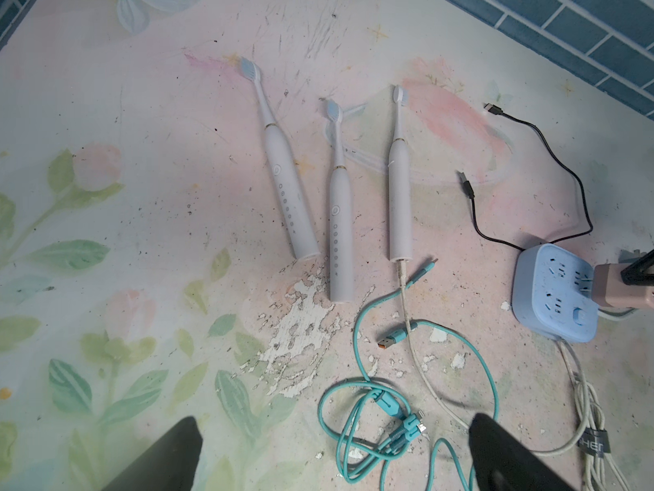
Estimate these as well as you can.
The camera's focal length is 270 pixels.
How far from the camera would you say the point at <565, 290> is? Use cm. roughly 31.0 centimetres
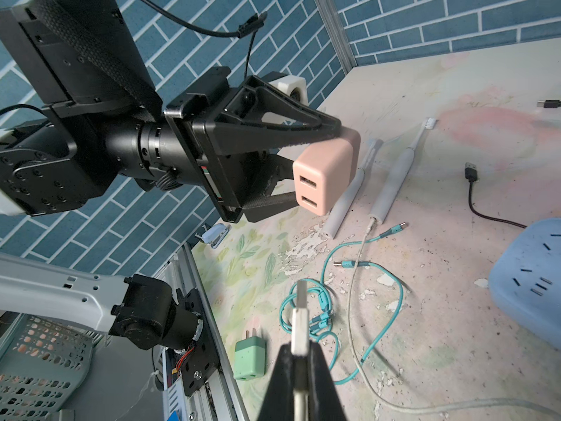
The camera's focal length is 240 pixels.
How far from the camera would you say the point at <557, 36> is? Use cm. roughly 36.7 centimetres
